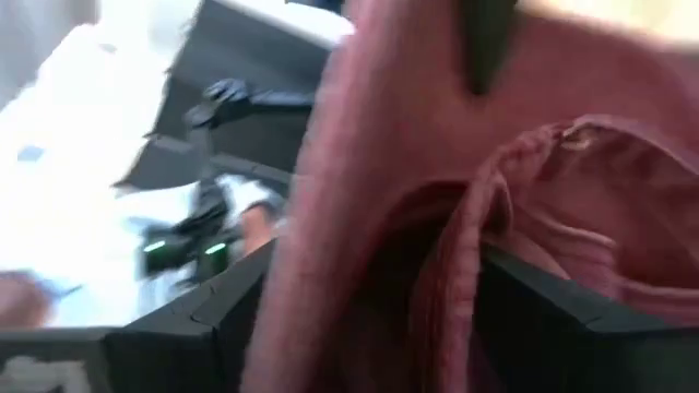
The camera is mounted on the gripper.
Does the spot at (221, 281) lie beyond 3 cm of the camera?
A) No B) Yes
B)

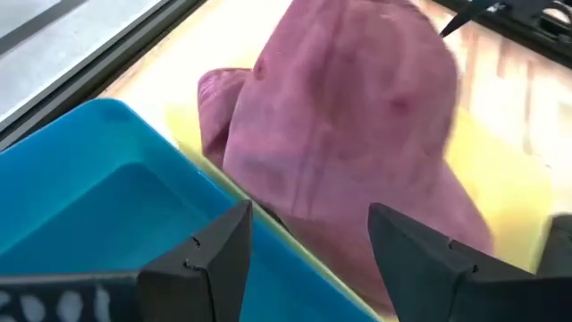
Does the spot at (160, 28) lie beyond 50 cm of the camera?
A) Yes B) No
B)

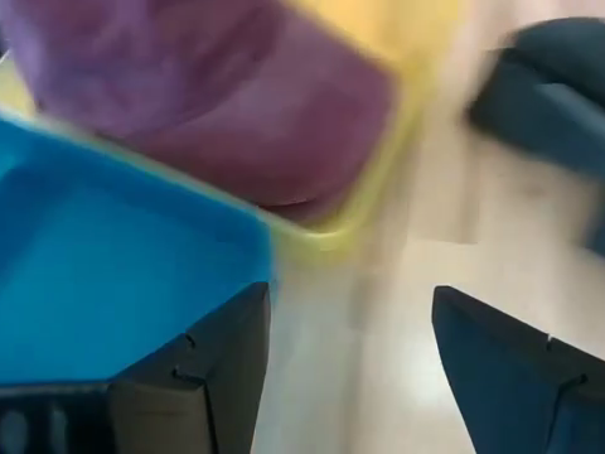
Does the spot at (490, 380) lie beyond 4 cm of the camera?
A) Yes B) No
A)

